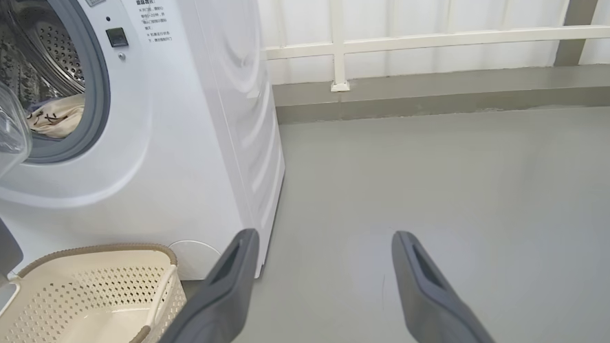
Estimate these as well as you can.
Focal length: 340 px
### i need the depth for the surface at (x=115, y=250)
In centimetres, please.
59.3 centimetres

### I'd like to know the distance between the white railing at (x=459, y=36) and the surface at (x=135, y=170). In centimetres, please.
115.5 centimetres

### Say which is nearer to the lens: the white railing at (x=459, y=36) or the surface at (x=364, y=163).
the surface at (x=364, y=163)

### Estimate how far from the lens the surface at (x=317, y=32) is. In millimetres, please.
1216 millimetres

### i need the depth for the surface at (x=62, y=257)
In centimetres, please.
59.1 centimetres

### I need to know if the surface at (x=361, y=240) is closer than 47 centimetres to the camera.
no

